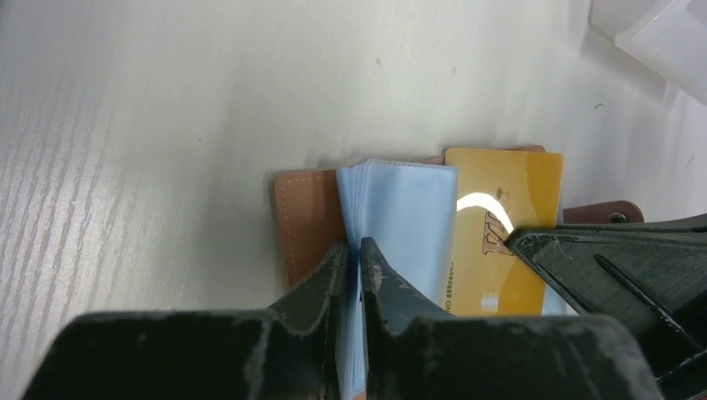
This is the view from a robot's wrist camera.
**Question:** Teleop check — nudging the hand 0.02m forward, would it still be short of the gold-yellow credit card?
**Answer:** yes

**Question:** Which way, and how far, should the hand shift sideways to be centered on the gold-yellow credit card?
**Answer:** right by 0.072m

